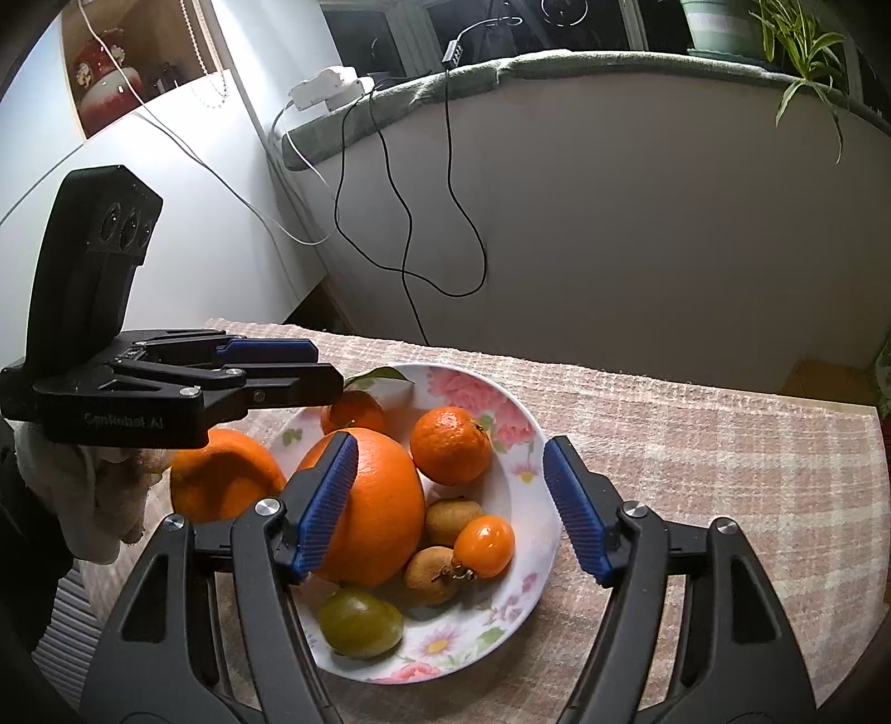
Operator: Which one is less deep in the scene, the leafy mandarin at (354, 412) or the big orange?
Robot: The big orange.
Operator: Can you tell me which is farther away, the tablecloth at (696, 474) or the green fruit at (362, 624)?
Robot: The tablecloth.
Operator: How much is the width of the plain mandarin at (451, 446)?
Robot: Approximately 1.6 in.
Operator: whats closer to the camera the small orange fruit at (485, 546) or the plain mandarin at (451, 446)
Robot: The small orange fruit.
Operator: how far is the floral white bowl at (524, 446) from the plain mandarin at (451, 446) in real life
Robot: Approximately 1.4 in.
